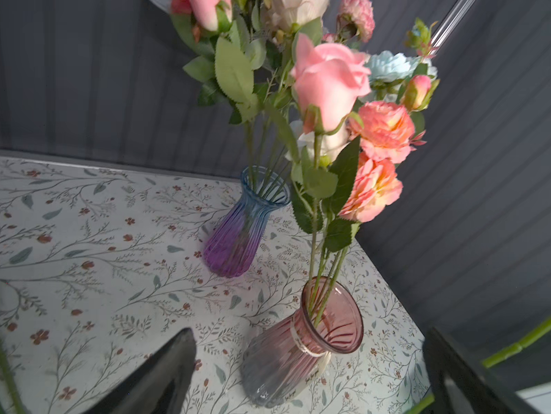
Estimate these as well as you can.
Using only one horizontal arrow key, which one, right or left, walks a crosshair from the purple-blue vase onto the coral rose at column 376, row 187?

Right.

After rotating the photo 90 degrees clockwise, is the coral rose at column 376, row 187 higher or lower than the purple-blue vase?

Lower.

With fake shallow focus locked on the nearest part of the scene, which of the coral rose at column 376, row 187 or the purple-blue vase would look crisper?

The coral rose.

